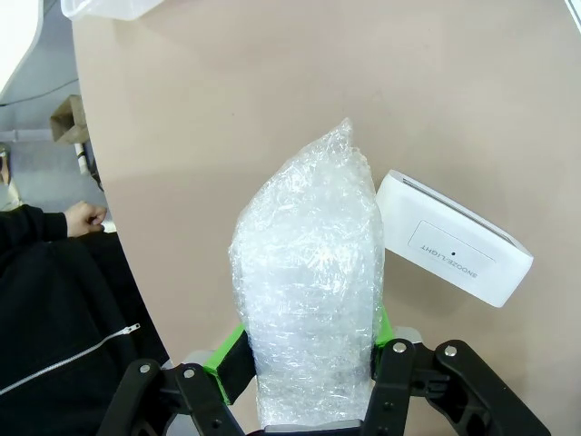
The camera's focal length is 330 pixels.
[request] How far is the point at (25, 191) located from the point at (514, 105), in inches? Tell me briefly.
[reply] The 3D distance between the point at (25, 191) and the point at (514, 105) comes to 116.4 in.
[request] I want to know how far the point at (68, 46) is from the camera. (Unit: inches) Tell me briefly.
[reply] Looking through the camera, the point at (68, 46) is about 56.4 in away.
[request] What is the direct line distance between the point at (189, 405) and the point at (247, 122), in inches? Tell me briefly.
[reply] Straight-line distance, the point at (189, 405) to the point at (247, 122): 10.9 in.
